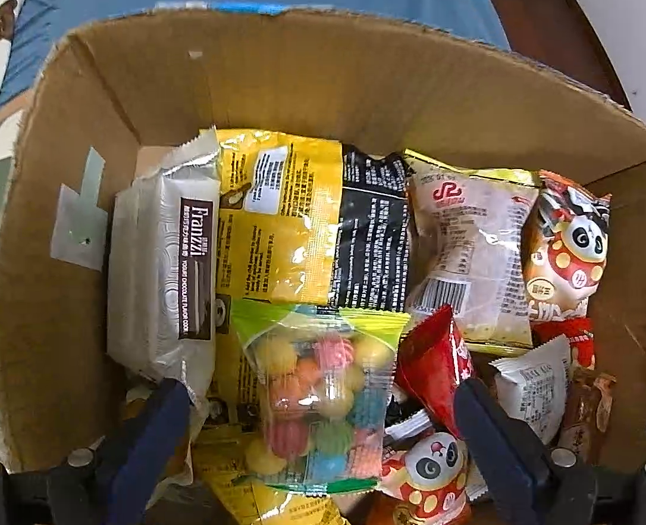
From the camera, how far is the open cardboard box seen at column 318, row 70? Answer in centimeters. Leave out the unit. 12.0
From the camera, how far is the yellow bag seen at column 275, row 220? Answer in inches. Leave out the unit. 5.7
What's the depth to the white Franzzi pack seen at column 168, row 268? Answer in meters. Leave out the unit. 0.126
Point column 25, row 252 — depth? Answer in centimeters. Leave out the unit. 8.7
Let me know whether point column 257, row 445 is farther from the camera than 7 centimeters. yes
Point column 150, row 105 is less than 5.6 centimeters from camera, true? no
